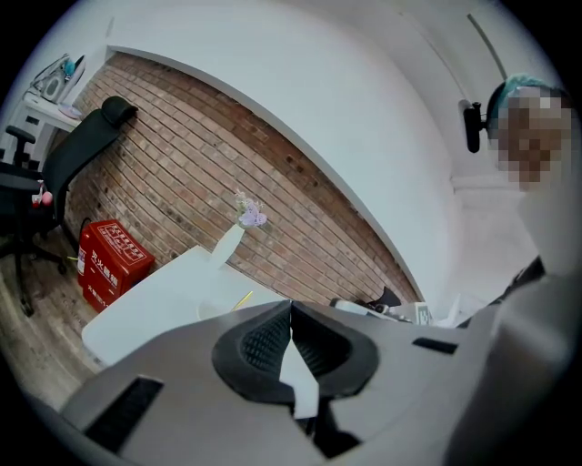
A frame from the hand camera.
[request] what is distance of pixel (x=221, y=227) to the camera
(Unit: metres) No need to be exact.
[reply] 0.64
[request] From the camera, how far is pixel (x=413, y=273)? (Unit: metres) No need to be exact.
[reply] 0.98
[request] Looking at this photo, what's the depth of pixel (x=248, y=120)? (Unit: metres) No need to be exact.
[reply] 0.59
[request] Between pixel (x=248, y=120) and pixel (x=346, y=192), what's the distance? (Unit: metres) No need to be exact.
[reply] 0.66
[request] I need the depth offset of pixel (x=381, y=280) relative to pixel (x=346, y=192), please. (Unit: metres) No need to be exact.
[reply] 0.33
